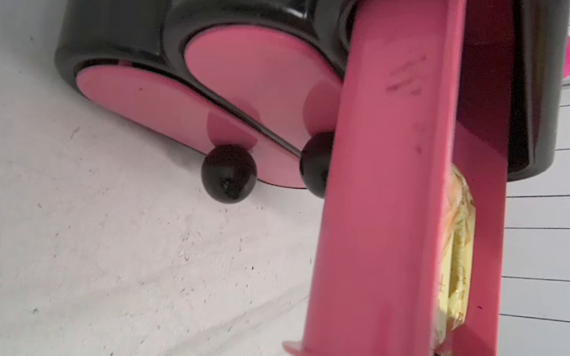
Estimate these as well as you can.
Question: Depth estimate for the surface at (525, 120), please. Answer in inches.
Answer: 7.5

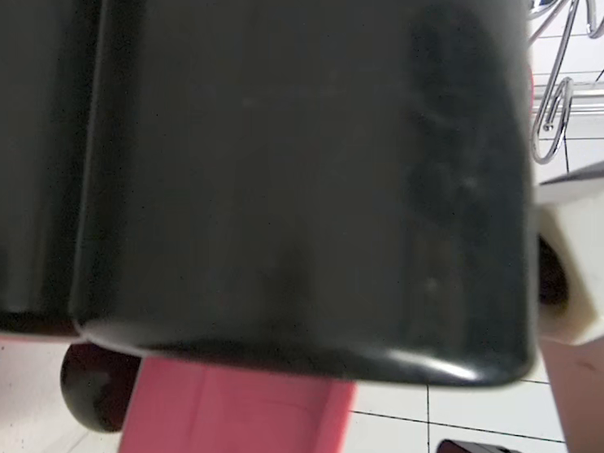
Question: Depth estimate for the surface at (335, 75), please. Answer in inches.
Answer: 2.7

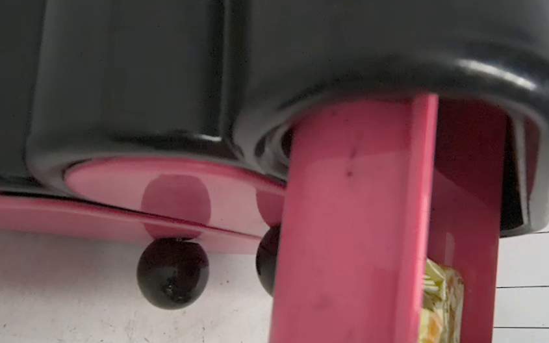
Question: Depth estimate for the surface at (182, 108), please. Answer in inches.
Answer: 3.4

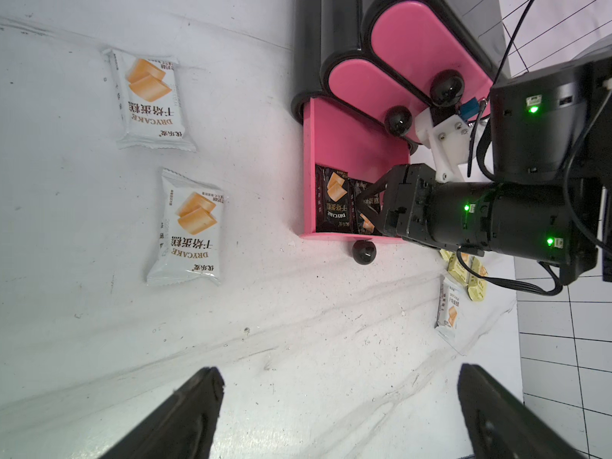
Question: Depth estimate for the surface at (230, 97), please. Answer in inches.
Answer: 10.8

